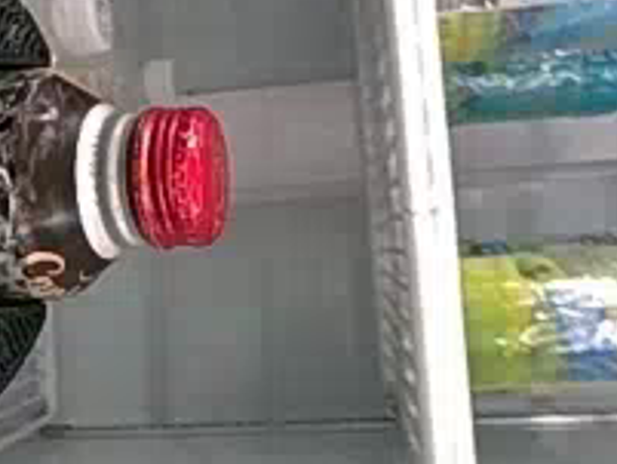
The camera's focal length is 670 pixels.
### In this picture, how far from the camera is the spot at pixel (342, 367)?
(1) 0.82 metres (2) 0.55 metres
2

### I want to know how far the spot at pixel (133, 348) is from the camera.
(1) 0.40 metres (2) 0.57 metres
2

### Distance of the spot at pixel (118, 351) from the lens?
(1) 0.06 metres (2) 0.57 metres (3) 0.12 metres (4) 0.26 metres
2

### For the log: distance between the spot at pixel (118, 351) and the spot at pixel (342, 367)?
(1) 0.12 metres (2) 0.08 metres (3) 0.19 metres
3

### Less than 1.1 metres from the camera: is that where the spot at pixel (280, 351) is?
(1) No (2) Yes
2

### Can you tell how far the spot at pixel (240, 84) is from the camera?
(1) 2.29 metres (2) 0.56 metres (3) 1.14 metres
2

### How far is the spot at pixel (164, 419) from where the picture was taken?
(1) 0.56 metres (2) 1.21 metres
1

